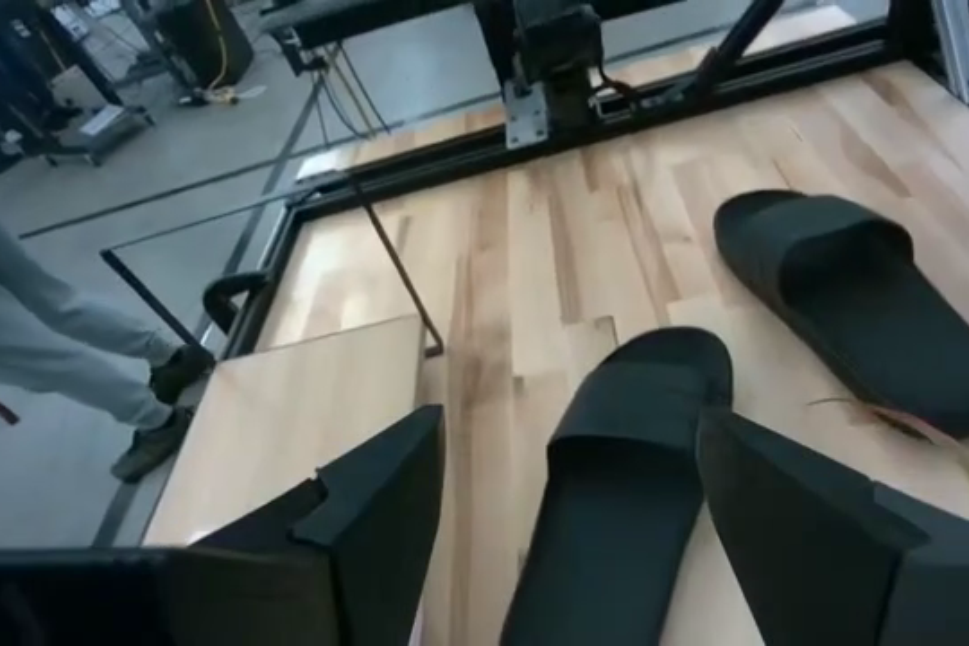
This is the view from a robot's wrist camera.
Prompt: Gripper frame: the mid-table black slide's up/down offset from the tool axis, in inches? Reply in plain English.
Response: Roughly 5.1 inches down.

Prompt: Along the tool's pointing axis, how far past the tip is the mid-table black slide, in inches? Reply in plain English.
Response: Close to 8.0 inches.

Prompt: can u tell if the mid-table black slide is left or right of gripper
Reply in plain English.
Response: Pretty sure it's right.

